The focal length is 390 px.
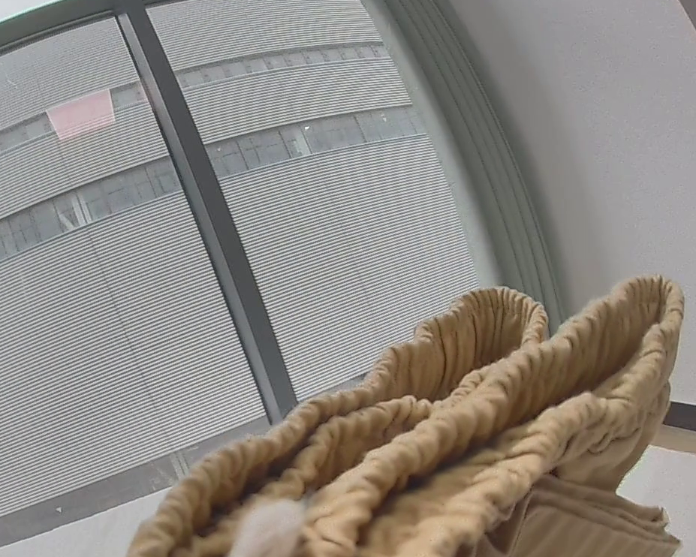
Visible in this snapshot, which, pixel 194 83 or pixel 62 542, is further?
pixel 194 83

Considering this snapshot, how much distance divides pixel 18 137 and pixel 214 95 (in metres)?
0.605

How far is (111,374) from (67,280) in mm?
308

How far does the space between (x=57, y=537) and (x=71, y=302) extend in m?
0.659

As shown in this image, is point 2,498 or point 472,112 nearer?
point 2,498

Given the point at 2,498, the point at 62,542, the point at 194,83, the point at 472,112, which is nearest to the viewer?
the point at 62,542

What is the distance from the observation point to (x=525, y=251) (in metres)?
1.350

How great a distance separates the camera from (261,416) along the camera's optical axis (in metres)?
1.131

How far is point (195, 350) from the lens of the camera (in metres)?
1.063

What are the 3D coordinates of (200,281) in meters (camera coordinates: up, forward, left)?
(0.003, 1.089, 0.421)

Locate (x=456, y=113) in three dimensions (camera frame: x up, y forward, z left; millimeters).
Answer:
(535, 1310, -369)

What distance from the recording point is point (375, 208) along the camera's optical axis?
4.228 ft

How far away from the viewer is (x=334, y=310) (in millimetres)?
1184

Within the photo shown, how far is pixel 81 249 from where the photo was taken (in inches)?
37.32

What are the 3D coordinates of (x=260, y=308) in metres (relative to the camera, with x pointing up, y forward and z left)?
(-0.079, 1.078, 0.242)

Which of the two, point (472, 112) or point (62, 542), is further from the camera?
point (472, 112)

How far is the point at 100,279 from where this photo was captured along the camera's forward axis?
96.1 cm

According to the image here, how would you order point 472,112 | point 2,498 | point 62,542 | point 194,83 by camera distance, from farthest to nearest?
point 472,112
point 194,83
point 2,498
point 62,542

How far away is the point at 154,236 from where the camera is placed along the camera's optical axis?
104.9 centimetres

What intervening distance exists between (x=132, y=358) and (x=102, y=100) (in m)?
0.796

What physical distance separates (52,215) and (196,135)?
1.560ft

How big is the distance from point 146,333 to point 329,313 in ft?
1.794

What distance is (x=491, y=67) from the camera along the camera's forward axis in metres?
1.376
